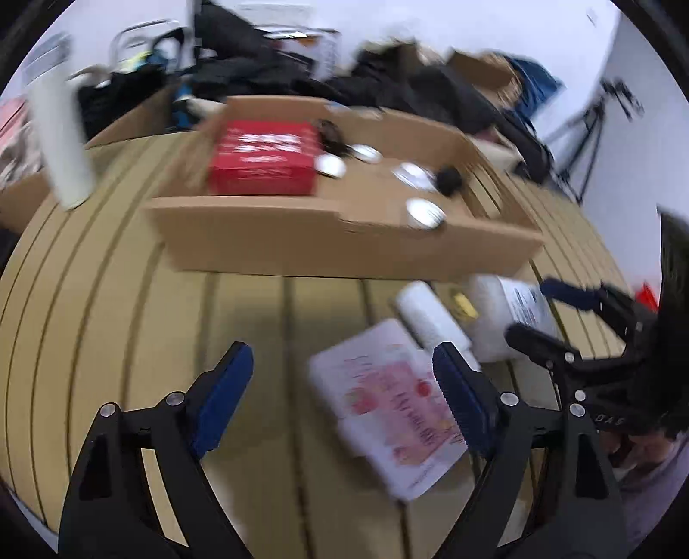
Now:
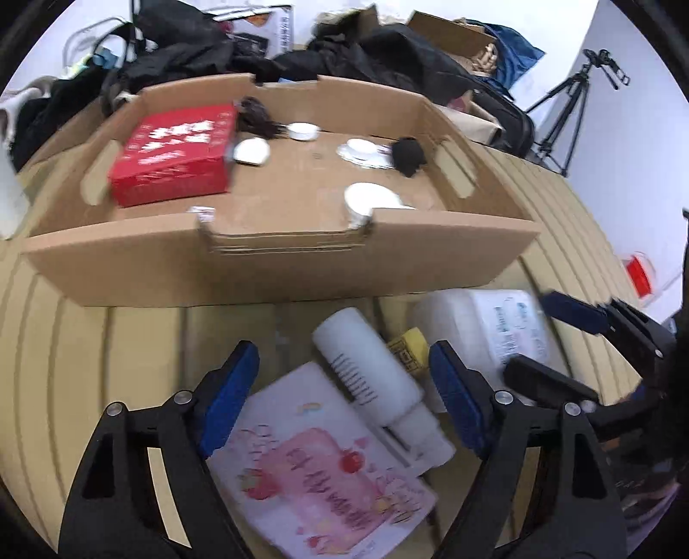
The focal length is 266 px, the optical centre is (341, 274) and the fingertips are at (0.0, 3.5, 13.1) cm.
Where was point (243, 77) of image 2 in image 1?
[320, 102]
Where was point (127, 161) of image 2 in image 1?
[228, 156]
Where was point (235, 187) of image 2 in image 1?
[319, 192]
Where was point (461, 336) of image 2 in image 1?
[494, 306]
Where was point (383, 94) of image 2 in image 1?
[431, 129]
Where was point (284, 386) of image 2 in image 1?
[377, 330]
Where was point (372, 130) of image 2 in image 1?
[420, 157]
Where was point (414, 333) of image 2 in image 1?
[463, 299]
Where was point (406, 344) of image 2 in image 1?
[458, 308]
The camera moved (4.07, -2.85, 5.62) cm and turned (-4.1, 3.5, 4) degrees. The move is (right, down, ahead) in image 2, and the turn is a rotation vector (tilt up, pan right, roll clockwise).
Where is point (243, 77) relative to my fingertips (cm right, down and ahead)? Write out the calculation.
In image 1: (320, 102)
Lens distortion: too large to triangulate
Depth by eye ≈ 19.0 cm
Right of the camera ≈ -9.4 cm
Down from the camera ≈ -18.9 cm
Offset = (right, down, depth) - fingertips = (-9.4, -18.9, 19.0) - (0.0, 3.5, 13.1) = (-9.4, -22.4, 5.9) cm
Between the fingers? no
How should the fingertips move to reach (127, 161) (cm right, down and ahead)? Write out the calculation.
In image 1: (228, 156)
Lens distortion: too large to triangulate
Depth by eye ≈ 14.1 cm
Right of the camera ≈ -16.6 cm
Down from the camera ≈ -8.8 cm
Offset = (right, down, depth) - fingertips = (-16.6, -8.8, 14.1) - (0.0, 3.5, 13.1) = (-16.6, -12.3, 1.0) cm
Between the fingers? no
